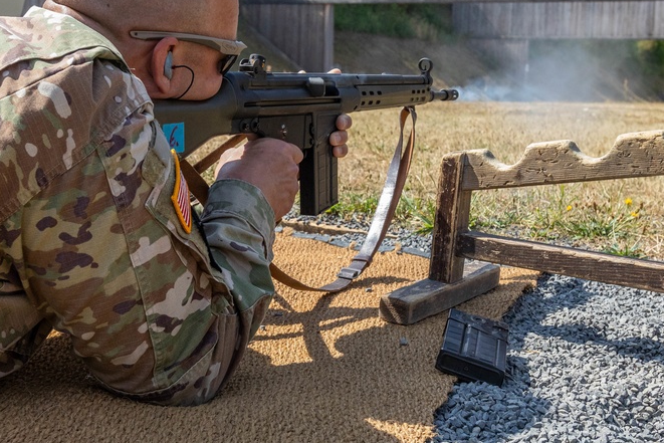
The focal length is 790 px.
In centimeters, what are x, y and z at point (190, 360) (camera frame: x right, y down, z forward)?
(-37, 36, 207)

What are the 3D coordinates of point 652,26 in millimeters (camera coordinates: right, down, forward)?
(9205, -5618, 23375)

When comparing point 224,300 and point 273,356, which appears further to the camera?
point 273,356

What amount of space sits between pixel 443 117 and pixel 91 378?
1062 cm

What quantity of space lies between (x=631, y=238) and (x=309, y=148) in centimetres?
228

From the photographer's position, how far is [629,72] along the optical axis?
94.3ft

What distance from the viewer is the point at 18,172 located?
166cm

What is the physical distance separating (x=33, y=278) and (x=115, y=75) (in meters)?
0.52

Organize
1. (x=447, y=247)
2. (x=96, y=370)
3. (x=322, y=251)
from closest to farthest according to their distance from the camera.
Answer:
(x=96, y=370) < (x=447, y=247) < (x=322, y=251)

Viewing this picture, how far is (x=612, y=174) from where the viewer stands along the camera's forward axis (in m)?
2.86

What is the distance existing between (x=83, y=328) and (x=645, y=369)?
1.90 metres

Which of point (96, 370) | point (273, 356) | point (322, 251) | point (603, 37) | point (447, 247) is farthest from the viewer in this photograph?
point (603, 37)

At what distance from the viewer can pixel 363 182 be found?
604cm

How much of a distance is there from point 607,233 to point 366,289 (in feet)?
5.83

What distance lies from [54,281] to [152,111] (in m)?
0.46

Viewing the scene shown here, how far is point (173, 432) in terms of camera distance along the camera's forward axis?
197cm

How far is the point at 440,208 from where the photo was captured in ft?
11.1

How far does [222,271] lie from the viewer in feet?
6.89

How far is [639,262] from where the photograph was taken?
117 inches

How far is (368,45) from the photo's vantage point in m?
25.4

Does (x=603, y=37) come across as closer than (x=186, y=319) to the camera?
No

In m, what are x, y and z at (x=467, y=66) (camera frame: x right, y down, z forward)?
(4.46, -5.10, 26.41)

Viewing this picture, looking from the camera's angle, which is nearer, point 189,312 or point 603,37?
point 189,312
